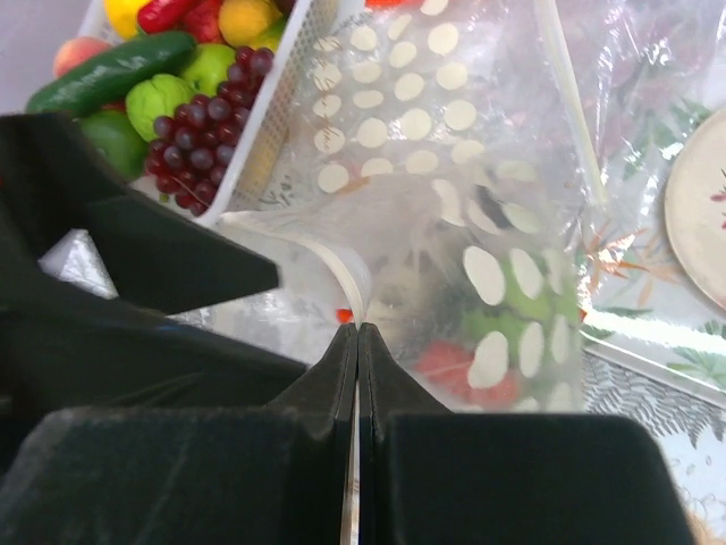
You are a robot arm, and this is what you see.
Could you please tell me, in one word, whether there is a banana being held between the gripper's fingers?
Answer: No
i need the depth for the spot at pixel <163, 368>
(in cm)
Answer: The depth is 11.9 centimetres.
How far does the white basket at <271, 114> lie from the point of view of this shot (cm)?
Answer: 42.5 centimetres from the camera.
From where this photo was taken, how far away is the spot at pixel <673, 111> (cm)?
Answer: 37.8 centimetres from the camera.
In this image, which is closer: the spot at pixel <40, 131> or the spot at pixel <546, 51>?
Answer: I'd say the spot at pixel <40, 131>.
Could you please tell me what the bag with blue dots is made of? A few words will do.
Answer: The dots are white; it looks like clear plastic.
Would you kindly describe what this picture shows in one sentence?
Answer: A black gripper is holding the edge of a clear plastic bag with white dots above a table with a plastic cover, near a basket of colourful fruit and vegetables and a round, light-coloured plate-like item.
